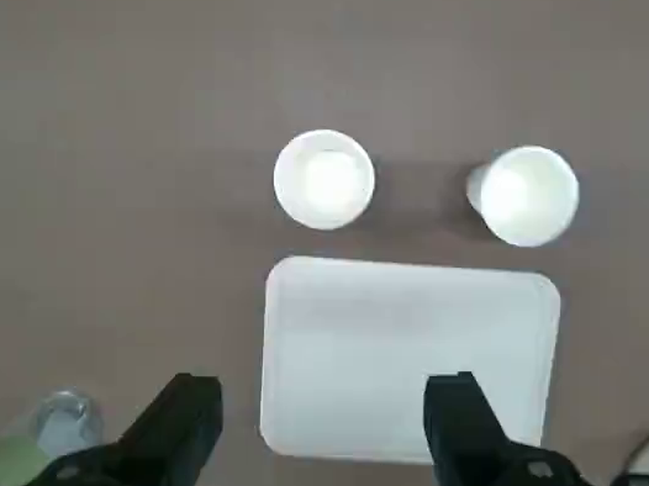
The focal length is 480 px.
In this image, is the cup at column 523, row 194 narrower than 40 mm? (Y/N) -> N.
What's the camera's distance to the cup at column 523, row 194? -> About 16.8 in.
